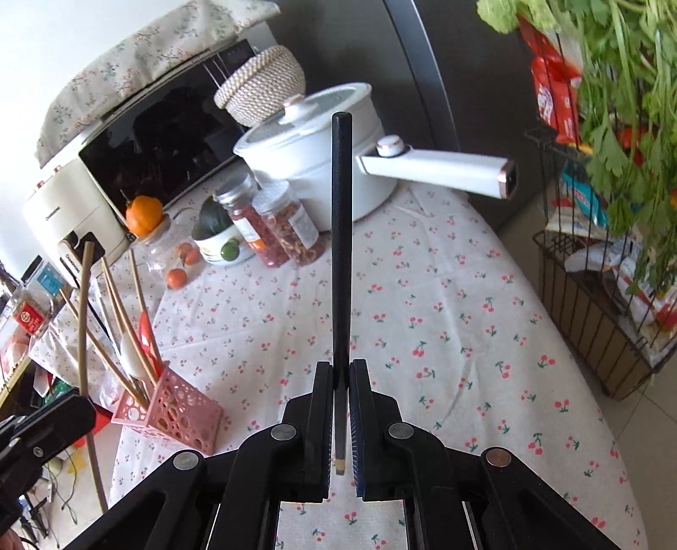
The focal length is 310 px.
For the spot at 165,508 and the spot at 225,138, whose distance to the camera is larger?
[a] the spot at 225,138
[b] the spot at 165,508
a
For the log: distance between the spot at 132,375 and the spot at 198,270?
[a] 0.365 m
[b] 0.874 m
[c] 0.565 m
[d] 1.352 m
a
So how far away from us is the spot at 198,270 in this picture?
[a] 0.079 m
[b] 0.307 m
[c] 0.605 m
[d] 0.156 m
c
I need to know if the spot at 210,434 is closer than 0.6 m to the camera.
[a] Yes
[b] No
a
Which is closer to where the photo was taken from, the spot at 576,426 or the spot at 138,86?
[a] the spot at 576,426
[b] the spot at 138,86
a
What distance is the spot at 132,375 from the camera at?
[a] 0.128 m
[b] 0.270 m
b
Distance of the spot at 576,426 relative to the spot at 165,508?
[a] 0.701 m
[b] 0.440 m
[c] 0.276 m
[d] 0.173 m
c
